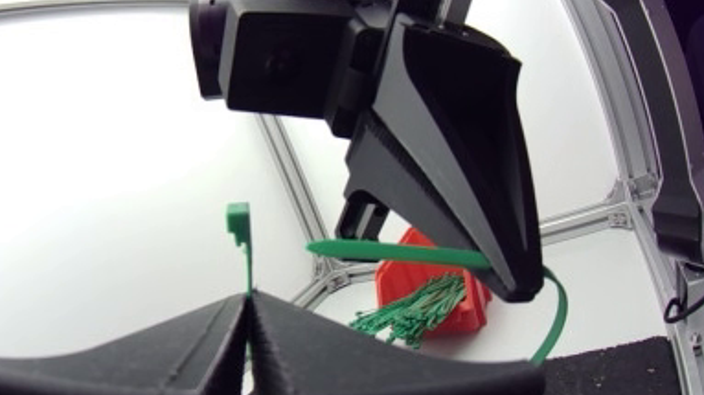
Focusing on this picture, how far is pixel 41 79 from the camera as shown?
1.721 ft

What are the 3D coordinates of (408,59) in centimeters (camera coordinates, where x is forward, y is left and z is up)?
(13.1, -2.0, 4.4)

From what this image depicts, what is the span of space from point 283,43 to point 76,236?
560 mm

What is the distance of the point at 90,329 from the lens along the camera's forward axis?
51.7cm

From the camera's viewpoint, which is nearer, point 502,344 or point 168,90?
point 502,344

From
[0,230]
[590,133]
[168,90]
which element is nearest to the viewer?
[0,230]

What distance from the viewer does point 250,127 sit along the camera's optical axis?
3.083 feet

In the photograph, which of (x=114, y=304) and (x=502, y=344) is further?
(x=114, y=304)

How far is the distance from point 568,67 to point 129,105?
0.812 metres

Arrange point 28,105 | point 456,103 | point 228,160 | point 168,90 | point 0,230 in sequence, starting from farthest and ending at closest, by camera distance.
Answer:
1. point 228,160
2. point 168,90
3. point 28,105
4. point 0,230
5. point 456,103

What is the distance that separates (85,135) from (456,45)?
65.4cm

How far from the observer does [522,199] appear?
0.119m

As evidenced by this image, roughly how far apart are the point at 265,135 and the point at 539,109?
2.005 ft

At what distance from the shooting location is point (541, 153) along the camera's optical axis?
2.423 ft

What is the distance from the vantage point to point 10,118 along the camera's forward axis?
0.468 meters

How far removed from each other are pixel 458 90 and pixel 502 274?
0.219 ft

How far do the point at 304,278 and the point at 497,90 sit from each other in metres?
0.871

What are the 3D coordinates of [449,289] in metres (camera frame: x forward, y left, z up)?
(0.658, -0.163, -0.147)

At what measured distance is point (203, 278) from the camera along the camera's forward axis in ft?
2.380

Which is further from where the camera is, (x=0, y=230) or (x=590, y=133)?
(x=590, y=133)

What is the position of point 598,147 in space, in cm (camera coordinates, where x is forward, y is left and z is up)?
(68.3, -47.1, 8.6)

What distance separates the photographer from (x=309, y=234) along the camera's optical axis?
3.265 ft

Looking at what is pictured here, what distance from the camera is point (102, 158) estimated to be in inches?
23.69
